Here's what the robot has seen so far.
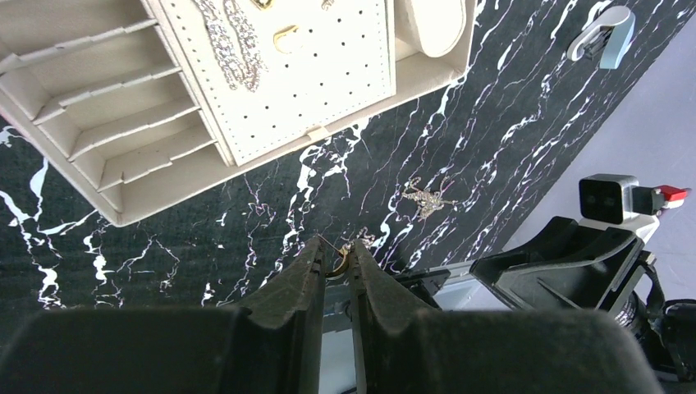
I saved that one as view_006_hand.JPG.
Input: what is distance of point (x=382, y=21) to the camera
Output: It's roughly 18.5 centimetres from the lens.
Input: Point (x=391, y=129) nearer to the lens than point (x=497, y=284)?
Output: Nope.
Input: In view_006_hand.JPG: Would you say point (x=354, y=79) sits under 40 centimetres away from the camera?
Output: Yep.
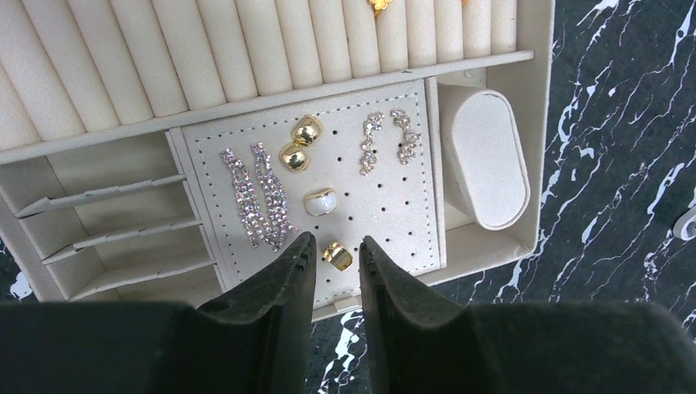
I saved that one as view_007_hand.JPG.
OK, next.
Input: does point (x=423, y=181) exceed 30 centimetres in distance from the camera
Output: Nope.
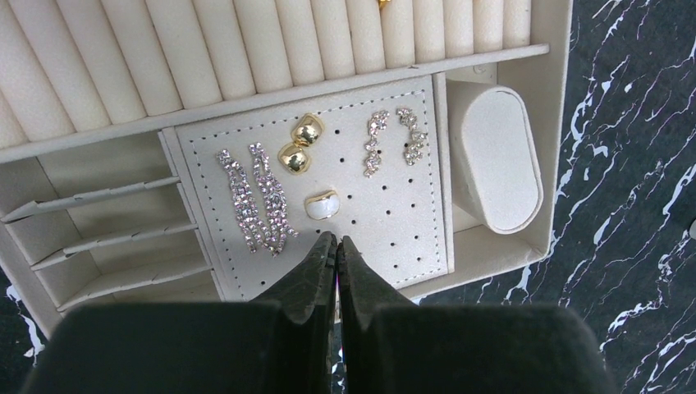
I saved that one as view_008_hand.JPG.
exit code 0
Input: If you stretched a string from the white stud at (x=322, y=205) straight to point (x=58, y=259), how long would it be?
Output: 10.0 centimetres
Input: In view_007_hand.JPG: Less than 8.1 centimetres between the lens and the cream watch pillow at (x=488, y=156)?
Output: Nope.
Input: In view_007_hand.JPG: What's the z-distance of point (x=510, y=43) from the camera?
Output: It's roughly 16.1 centimetres from the lens.
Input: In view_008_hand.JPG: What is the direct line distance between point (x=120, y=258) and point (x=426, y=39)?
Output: Roughly 16.4 centimetres in a straight line.
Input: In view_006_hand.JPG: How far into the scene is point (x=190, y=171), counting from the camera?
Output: I'd say 19.1 centimetres.
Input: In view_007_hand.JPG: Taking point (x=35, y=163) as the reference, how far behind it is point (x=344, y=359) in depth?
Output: 15.7 centimetres farther.
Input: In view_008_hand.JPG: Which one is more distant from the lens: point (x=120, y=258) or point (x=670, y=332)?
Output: Point (x=670, y=332), I'd say.
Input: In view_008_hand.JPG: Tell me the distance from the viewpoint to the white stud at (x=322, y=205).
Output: Its depth is about 14.4 centimetres.
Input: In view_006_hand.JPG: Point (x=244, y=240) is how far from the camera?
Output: 35.1 centimetres.
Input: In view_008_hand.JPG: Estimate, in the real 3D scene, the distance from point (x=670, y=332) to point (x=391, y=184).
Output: 45.0 centimetres or so.
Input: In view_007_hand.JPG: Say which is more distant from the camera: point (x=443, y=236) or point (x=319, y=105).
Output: It would be point (x=443, y=236).
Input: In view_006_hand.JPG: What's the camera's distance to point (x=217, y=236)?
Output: 33.1 centimetres or so.
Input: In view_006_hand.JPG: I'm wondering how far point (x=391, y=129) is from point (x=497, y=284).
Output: Looks like 17.3 centimetres.
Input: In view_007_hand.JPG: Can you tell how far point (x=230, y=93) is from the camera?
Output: 14.0 centimetres, roughly.
